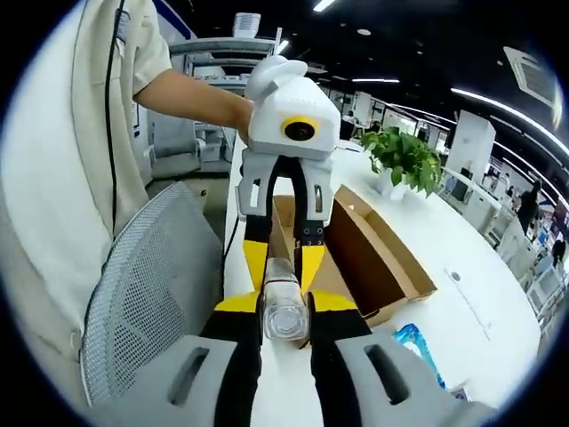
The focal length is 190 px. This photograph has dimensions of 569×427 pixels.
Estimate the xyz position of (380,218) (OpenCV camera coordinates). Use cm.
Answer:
(26.1, 2.2, 47.1)

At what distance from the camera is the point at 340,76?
4.73 m

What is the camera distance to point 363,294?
29.8 centimetres

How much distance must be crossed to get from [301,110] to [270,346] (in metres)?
0.29

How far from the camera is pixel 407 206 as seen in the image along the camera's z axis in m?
0.67

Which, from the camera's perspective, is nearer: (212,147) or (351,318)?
(351,318)

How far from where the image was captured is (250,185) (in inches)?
6.32

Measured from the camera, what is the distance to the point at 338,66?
420.7cm

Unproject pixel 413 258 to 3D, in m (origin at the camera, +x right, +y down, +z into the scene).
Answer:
(0.296, 0.111, 0.349)

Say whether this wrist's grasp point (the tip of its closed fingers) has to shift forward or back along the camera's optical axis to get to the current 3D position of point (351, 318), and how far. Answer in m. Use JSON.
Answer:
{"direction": "back", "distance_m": 0.059}

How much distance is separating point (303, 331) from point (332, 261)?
298 mm

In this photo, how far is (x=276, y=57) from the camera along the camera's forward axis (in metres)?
0.12

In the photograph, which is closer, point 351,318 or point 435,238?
point 351,318

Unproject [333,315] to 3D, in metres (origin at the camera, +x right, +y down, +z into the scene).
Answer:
(0.022, 0.047, 0.073)

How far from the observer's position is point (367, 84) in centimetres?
466.7

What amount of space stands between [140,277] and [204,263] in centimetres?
14.5

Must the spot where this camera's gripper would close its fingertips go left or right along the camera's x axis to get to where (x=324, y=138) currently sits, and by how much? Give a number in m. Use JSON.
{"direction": "right", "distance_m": 0.019}

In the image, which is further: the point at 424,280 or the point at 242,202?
the point at 424,280

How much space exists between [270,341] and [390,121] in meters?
6.59

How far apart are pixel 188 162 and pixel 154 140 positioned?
485 mm

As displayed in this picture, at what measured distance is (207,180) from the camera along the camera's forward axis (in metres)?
2.21

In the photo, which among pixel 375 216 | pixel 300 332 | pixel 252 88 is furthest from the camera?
pixel 375 216

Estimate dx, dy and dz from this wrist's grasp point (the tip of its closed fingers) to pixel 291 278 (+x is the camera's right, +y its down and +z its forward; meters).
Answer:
(-0.007, -0.002, 0.012)

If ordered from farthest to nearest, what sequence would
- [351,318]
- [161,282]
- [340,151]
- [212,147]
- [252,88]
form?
[212,147], [340,151], [161,282], [252,88], [351,318]

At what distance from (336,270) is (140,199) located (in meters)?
0.37

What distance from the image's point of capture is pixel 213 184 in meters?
2.14

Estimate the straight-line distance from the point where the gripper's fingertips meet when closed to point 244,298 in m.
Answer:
0.05
